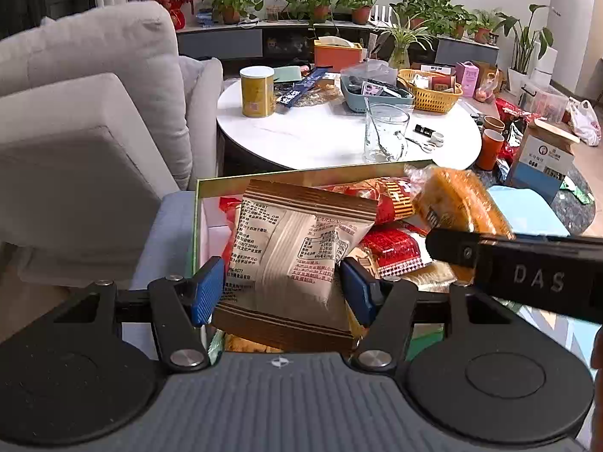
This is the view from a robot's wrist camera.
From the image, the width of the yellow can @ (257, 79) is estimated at 3.0 inches.
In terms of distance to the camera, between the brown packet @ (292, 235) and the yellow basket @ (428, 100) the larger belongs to the yellow basket.
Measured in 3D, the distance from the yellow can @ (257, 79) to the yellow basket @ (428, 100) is 19.2 inches.
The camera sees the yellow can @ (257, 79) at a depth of 29.2 inches.
